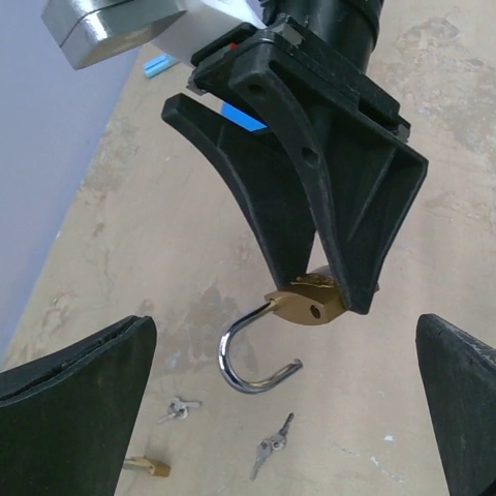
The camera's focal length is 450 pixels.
Along the approach axis, how far is the key at column 265, row 448 ahead of the jaws (m)?
=> 0.057m.
Is the key at column 265, row 448 leftward or rightward of the gripper?
=> Left.
